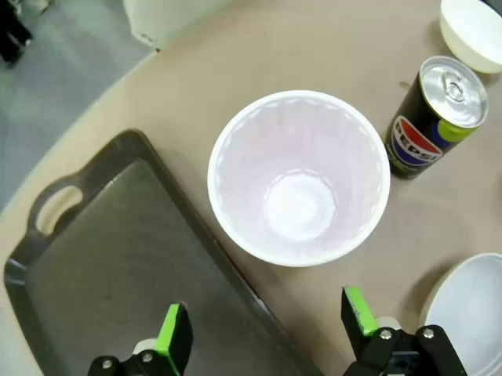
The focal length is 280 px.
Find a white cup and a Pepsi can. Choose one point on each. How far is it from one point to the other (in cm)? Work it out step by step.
White cup: pixel (298, 175), depth: about 25.1 cm
Pepsi can: pixel (431, 117), depth: about 13.6 cm
Gap across the image: about 6.7 cm
Depth gap = 25.1 - 13.6 = 11.5 cm
Straight-line distance = sqrt(gap across the image^2 + depth gap^2) = sqrt(6.7^2 + 11.5^2) = 13.3 cm
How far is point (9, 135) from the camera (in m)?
1.335
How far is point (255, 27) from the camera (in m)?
0.298
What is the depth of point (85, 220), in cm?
28.1
